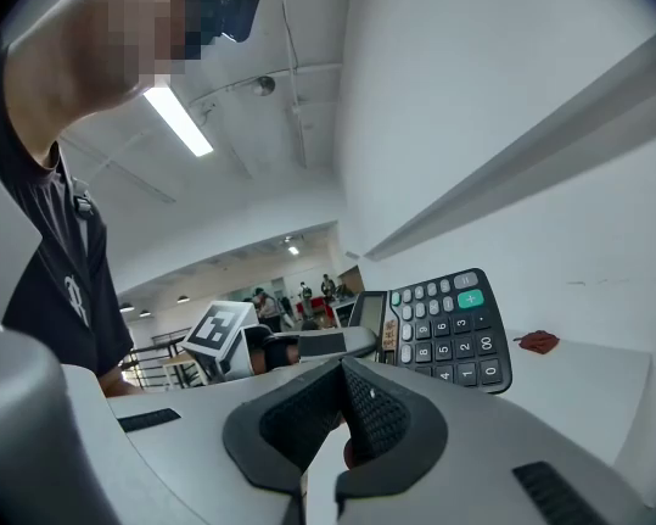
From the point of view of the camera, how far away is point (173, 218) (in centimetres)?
230.3

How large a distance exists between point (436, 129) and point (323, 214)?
2.10 metres

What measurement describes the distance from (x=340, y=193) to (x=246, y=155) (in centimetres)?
138.6

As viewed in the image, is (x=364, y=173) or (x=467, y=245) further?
(x=364, y=173)

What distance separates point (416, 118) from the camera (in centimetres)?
66.5

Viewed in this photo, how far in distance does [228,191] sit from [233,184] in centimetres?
13.0

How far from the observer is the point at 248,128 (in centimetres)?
166.7

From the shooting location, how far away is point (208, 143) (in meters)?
1.30

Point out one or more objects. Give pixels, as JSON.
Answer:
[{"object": "calculator", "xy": [447, 324]}]

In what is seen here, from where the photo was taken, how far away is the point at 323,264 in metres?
4.93

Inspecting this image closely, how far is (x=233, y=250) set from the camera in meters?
2.44

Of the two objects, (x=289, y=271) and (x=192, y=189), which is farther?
(x=289, y=271)

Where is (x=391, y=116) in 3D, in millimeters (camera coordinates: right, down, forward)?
(347, -825, 846)

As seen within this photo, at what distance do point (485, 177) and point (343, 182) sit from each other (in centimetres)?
189.6

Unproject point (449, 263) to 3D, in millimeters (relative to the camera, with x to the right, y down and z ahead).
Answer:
(739, 4, 991)

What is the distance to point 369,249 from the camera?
2.02 meters

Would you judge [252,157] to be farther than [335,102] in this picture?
Yes

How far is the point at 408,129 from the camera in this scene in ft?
2.49
